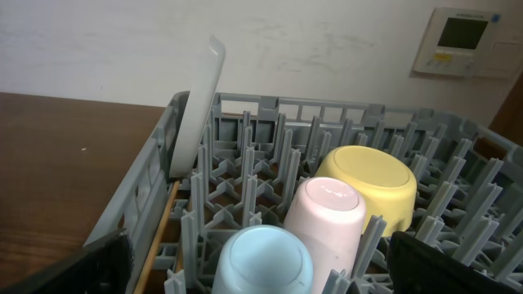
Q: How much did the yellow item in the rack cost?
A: The photo doesn't show its price, so I can't tell.
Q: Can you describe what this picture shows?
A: A grey plastic rack with many upright prongs sits on a brown surface, holding a light blue, a pink and a yellow rounded item, along with a flat white piece standing at the left side. Behind it is a plain pale wall with a white panel mounted at the upper right. Dark gripper parts show at the lower left and right edges.
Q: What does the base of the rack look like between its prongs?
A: It has an open lattice pattern of crisscrossing grey bars.
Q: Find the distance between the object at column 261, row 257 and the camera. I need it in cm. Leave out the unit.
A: 16.1
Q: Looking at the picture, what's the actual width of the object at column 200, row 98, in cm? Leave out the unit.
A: 2.3
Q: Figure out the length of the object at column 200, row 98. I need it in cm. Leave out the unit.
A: 16.2
